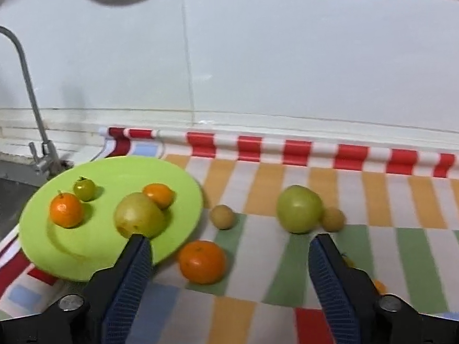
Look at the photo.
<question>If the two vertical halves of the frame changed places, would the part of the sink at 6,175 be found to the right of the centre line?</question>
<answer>yes</answer>
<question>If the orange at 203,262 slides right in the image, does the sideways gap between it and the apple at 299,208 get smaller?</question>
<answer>yes</answer>
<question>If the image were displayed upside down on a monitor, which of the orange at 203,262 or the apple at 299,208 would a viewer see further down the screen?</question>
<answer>the apple</answer>
